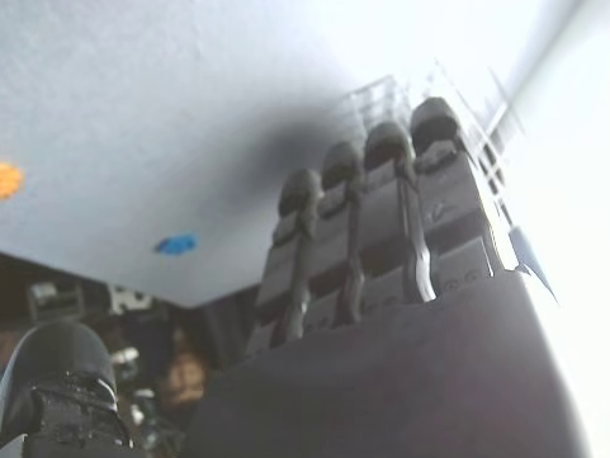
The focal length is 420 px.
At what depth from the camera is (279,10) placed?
292 mm

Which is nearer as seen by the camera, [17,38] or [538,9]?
[17,38]

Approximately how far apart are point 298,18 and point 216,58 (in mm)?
64

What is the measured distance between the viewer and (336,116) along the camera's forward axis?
17.18 inches

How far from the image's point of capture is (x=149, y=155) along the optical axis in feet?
1.25

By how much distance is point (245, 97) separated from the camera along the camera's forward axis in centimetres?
35.7

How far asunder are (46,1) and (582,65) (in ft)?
1.63

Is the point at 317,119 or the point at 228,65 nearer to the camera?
the point at 228,65

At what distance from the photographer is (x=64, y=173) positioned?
359 millimetres

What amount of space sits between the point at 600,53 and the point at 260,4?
1.199 feet

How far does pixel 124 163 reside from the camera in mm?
378

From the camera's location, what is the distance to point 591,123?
480mm

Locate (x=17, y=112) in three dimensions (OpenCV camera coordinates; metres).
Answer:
(-0.189, -0.076, 0.282)

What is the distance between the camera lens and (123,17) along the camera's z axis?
0.25m

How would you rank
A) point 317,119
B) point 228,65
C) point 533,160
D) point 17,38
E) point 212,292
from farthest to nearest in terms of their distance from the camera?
point 212,292
point 533,160
point 317,119
point 228,65
point 17,38

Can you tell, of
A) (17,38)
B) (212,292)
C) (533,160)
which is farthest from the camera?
(212,292)

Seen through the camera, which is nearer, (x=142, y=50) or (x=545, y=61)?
(x=142, y=50)

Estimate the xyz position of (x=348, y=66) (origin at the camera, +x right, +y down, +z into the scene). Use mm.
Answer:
(37, -138, 372)

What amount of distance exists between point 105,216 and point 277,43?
0.856 feet

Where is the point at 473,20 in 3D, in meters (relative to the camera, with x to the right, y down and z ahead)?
(0.150, -0.184, 0.386)

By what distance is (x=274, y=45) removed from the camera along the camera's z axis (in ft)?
1.04

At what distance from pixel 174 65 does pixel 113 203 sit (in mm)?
190

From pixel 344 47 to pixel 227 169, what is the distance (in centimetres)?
17.6
